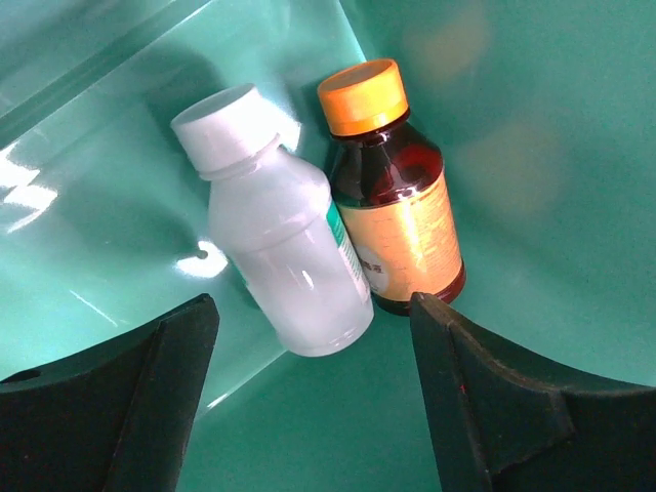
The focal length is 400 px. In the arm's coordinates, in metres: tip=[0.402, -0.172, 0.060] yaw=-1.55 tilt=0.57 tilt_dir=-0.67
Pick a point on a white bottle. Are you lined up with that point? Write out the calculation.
White bottle: at (281, 262)
Going straight down, the gripper lands at: (312, 301)
Error right in the picture: about -0.012 m
Error up in the picture: about 0.019 m
Picture right, in the arm's axes = (cos(yaw), sin(yaw)) = (cos(-1.55), sin(-1.55)) = (0.021, -1.000)
Picture up, in the arm's axes = (-sin(yaw), cos(yaw)) = (1.000, 0.021)
Move = error right * picture right + error up * picture up = -0.012 * (0.021, -1.000) + 0.019 * (1.000, 0.021) = (0.019, 0.012) m
New position = tip + move = (0.402, -0.172) + (0.019, 0.012) = (0.421, -0.160) m
Length of the move = sqrt(0.019^2 + 0.012^2) = 0.022 m
Lined up (within 0.02 m)? 0.022 >= 0.02, so no
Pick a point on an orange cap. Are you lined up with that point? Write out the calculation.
Orange cap: at (365, 100)
Going straight down, the gripper lands at: (312, 301)
Error right in the picture: about 0.019 m
Error up in the picture: about 0.069 m
Picture right, in the arm's axes = (cos(yaw), sin(yaw)) = (cos(-1.55), sin(-1.55)) = (0.021, -1.000)
Picture up, in the arm's axes = (-sin(yaw), cos(yaw)) = (1.000, 0.021)
Move = error right * picture right + error up * picture up = 0.019 * (0.021, -1.000) + 0.069 * (1.000, 0.021) = (0.069, -0.018) m
New position = tip + move = (0.402, -0.172) + (0.069, -0.018) = (0.471, -0.190) m
Length of the move = sqrt(0.069^2 + (-0.018)^2) = 0.071 m
Lined up (within 0.02 m)? 0.071 >= 0.02, so no
